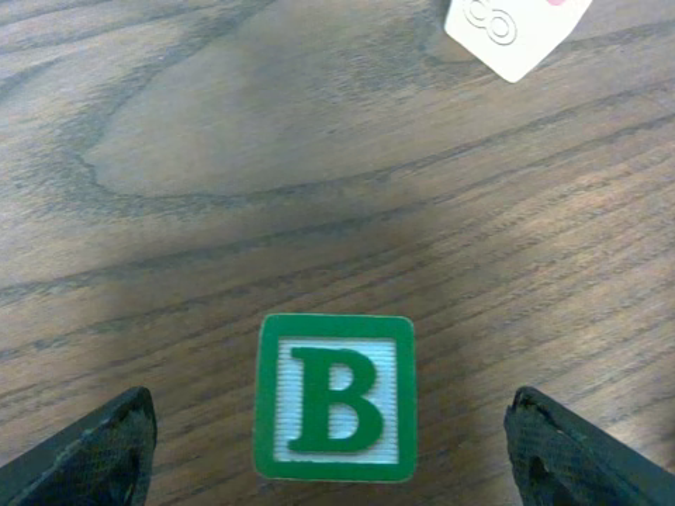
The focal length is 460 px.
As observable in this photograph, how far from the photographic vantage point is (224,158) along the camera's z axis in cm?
13.3

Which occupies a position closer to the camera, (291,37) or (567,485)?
(567,485)

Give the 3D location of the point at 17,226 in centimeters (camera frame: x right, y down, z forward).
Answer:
(-9.1, -0.7, 12.6)

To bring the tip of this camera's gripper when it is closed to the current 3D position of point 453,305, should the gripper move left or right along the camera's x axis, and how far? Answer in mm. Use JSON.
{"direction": "right", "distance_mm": 34}

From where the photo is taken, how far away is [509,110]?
139 mm

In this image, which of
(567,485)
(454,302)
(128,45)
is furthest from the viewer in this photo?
(128,45)

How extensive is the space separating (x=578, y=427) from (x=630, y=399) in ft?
0.173

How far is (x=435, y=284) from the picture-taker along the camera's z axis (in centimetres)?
12.3

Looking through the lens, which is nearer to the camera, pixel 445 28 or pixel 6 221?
pixel 6 221

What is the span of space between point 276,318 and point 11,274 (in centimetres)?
8.4

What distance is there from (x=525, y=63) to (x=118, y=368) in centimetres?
14.4

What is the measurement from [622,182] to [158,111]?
0.139m

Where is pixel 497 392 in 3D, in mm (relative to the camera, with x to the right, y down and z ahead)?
(40, 35, 115)

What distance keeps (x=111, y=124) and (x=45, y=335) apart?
0.209 ft

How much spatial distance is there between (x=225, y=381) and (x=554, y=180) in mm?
107

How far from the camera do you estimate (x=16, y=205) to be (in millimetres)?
128

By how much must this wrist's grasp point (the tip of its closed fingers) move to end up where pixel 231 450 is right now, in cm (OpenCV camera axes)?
(-2.3, 1.5, 1.6)

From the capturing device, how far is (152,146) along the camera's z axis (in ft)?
0.439

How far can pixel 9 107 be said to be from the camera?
0.137 m

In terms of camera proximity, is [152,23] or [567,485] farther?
[152,23]

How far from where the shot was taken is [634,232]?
0.128 meters

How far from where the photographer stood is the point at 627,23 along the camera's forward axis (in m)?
0.149

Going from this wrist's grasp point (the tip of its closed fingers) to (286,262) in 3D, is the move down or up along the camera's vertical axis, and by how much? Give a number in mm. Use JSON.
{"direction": "up", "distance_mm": 31}

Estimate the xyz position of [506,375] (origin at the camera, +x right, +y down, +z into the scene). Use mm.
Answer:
(43, 31, 116)

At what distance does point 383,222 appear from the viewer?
128 mm

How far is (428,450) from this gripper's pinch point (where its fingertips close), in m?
0.033

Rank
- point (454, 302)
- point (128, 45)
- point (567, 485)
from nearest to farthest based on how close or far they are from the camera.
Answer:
point (567, 485), point (454, 302), point (128, 45)
